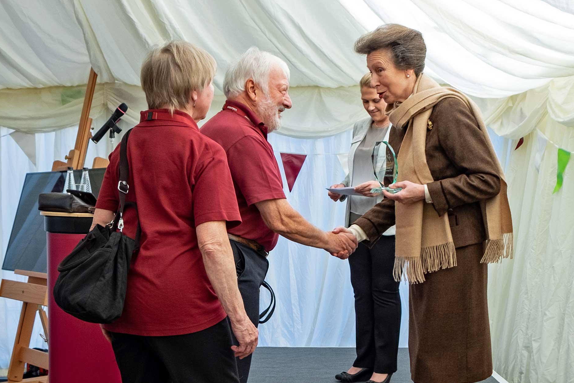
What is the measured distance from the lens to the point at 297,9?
10.5 ft

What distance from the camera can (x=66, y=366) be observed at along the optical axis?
2428 mm

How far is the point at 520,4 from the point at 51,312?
233 cm

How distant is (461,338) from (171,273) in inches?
35.9

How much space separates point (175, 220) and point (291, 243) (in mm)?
3145

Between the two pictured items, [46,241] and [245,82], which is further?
[46,241]

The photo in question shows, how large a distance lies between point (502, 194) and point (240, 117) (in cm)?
90

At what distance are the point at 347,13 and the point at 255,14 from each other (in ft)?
1.71

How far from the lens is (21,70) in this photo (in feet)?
13.0

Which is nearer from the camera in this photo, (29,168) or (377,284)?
(377,284)

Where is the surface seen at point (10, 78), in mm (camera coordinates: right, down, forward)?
(-1941, -792, 4090)

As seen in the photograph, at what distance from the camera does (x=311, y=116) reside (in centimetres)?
423

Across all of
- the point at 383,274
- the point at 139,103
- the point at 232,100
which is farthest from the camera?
the point at 139,103

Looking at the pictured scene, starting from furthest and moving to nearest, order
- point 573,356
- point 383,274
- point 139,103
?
point 139,103
point 383,274
point 573,356

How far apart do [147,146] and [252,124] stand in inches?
23.6

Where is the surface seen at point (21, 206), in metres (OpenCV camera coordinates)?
(-1.67, 0.09, 3.66)

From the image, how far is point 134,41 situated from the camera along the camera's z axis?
11.5ft

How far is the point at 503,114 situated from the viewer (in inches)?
143

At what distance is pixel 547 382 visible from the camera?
9.81ft

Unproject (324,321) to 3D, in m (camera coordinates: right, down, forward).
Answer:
(0.30, 1.05, 4.66)

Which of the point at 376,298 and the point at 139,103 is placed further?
the point at 139,103

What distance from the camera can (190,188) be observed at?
57.8 inches

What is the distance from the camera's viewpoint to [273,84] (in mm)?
2098
